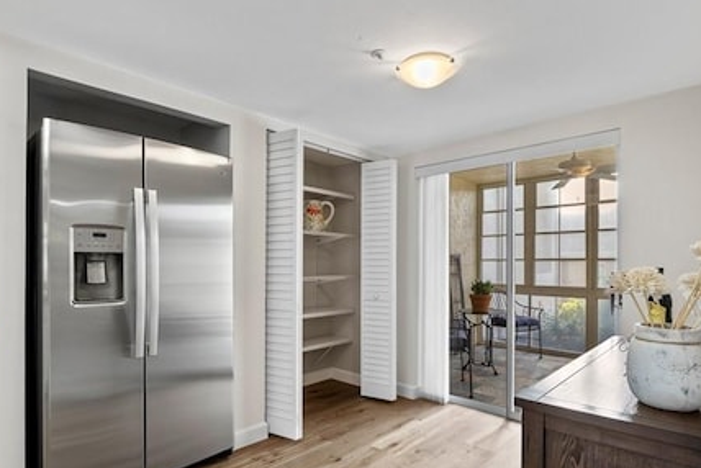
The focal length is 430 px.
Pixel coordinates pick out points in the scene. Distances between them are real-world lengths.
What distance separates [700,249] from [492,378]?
2854 millimetres

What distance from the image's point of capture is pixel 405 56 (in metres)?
2.24

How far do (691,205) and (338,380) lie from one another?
339 centimetres

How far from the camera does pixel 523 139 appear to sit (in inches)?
132

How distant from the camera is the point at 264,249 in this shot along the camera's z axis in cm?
310

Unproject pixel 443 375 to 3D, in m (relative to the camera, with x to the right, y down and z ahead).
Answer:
(0.84, 1.30, 3.84)

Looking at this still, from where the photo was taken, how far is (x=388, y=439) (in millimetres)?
3004

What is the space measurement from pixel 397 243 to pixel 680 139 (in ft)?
7.26

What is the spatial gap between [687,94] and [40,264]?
3.70 metres

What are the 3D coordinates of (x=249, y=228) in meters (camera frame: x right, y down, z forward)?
(-0.70, -0.03, 3.01)

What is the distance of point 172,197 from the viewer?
8.13 ft

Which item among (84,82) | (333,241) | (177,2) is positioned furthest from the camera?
(333,241)

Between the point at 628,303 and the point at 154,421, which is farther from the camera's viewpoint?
the point at 628,303

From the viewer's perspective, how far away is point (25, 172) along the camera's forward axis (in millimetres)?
2097

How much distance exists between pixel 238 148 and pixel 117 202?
0.95m

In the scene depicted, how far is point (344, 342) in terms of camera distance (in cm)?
437

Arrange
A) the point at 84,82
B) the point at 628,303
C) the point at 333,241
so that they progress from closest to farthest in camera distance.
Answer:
the point at 84,82 → the point at 628,303 → the point at 333,241

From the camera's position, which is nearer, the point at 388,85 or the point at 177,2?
the point at 177,2

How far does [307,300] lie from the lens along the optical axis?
450 cm

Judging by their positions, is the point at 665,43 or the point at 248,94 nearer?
the point at 665,43

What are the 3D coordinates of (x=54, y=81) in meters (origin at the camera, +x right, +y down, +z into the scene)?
(-1.50, -0.77, 2.23)

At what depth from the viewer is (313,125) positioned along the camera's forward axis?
11.1 ft

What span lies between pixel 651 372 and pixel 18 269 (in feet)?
8.37
